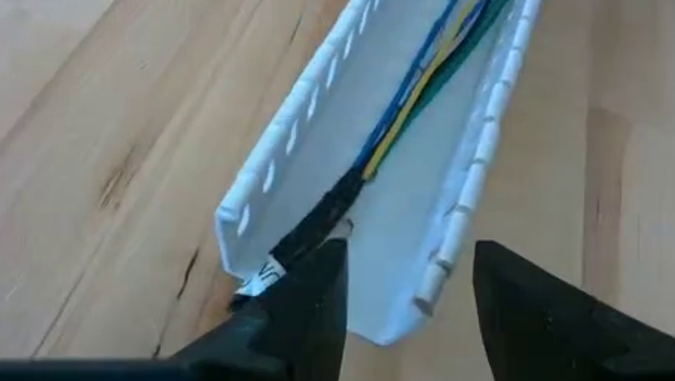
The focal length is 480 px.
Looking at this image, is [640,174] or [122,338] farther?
[640,174]

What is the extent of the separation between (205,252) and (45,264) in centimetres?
4.7

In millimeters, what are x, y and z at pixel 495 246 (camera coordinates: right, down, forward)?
(33, 12, 100)

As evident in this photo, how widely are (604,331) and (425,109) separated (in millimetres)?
136

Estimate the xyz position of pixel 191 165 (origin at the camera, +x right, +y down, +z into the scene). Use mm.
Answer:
(-51, -9, 171)

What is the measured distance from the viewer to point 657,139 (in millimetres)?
208

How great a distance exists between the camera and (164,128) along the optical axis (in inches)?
6.88

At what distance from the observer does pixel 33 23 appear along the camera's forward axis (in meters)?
0.184

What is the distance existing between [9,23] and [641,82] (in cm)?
27.0

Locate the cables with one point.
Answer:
(437, 39)

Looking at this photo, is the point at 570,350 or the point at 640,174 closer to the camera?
the point at 570,350

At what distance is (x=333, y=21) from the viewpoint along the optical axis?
0.207 m

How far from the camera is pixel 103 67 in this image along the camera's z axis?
7.13 inches

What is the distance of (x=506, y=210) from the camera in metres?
0.181

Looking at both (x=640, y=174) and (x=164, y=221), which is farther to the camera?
(x=640, y=174)

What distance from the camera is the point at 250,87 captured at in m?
0.187

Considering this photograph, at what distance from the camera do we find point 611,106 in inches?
8.30
